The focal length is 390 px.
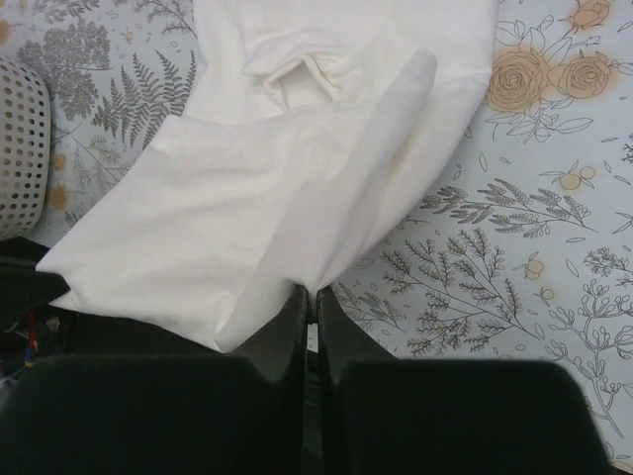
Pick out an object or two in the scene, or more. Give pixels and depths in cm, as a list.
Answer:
- white t-shirt (297, 178): 24.2 cm

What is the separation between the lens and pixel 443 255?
11.22 inches

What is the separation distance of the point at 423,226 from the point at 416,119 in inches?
3.46

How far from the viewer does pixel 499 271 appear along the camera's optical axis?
271mm

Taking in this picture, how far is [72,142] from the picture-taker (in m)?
0.424

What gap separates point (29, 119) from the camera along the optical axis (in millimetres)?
398

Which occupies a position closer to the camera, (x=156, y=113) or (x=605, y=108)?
(x=605, y=108)

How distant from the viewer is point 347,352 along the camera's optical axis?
0.269 feet

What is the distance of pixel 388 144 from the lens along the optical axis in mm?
213

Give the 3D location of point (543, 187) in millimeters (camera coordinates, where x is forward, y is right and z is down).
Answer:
(259, 152, -37)

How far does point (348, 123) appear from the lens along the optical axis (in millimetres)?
240

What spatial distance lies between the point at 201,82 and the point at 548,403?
0.343m

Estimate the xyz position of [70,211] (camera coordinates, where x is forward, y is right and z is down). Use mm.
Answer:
(430, -275, -34)

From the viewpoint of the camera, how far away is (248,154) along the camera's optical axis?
0.251 metres

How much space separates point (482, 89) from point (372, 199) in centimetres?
11.8

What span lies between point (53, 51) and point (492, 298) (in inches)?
20.14

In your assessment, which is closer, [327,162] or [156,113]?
[327,162]
